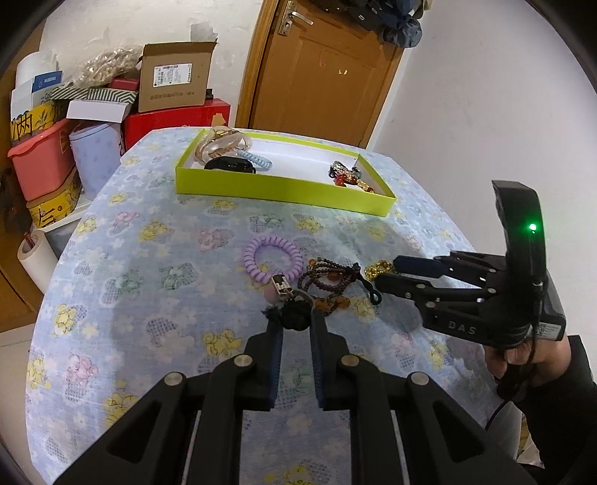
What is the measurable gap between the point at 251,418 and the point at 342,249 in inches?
6.92

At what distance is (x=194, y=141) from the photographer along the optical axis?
0.271 meters

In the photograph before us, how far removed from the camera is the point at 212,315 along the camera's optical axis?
15.0 centimetres

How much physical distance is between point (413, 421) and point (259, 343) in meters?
0.067

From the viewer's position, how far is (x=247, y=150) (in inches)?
12.82

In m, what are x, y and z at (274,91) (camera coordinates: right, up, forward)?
(-0.094, 0.735, 0.828)

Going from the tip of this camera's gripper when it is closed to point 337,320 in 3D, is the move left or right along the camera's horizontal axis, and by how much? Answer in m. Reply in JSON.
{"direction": "right", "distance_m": 0.033}

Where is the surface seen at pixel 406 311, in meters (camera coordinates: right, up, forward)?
(0.104, -0.052, 0.194)

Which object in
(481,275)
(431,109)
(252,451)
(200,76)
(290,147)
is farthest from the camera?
(431,109)

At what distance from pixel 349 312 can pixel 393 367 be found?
0.191 feet

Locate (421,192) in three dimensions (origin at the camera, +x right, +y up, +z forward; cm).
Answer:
(27.3, 13.8, 42.9)

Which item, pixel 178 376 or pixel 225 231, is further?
pixel 225 231

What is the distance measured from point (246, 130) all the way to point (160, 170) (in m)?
0.236

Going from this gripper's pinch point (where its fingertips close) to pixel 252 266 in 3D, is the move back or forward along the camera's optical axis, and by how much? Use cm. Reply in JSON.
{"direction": "forward", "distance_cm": 5.4}

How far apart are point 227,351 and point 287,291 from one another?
0.056m

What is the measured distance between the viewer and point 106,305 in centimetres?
12.6

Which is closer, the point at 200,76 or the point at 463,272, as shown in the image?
the point at 463,272

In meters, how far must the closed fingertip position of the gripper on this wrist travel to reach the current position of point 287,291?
0.019

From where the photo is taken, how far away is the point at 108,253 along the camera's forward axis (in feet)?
0.510

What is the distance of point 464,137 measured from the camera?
87.3 centimetres

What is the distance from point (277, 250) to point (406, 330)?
138 millimetres

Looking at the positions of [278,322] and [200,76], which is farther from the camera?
[200,76]

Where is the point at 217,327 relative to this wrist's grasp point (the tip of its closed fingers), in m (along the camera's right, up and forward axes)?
(-0.052, -0.014, 0.014)

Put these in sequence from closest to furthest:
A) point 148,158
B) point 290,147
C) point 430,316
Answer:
1. point 430,316
2. point 148,158
3. point 290,147

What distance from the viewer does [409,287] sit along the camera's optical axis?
0.170 meters

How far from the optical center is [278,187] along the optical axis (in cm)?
24.8

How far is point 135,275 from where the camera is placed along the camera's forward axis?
0.151 metres
